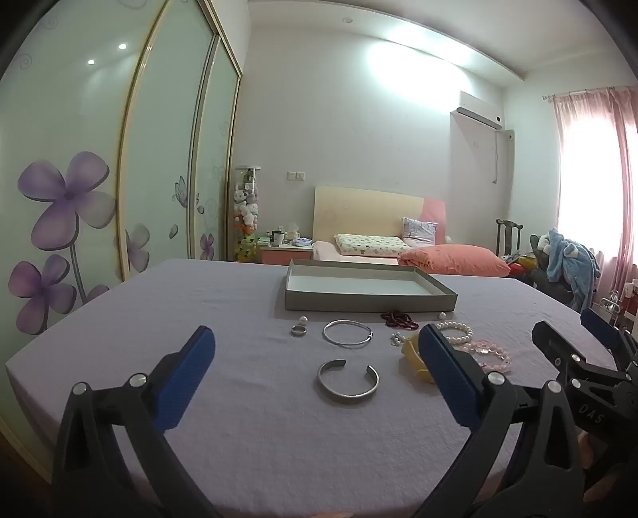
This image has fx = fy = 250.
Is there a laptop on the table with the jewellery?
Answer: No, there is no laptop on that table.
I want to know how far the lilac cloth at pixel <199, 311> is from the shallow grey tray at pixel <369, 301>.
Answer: 28.5 centimetres
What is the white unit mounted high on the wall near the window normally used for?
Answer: It is an air conditioner, used to cool or heat the room.
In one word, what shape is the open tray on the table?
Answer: Rectangular
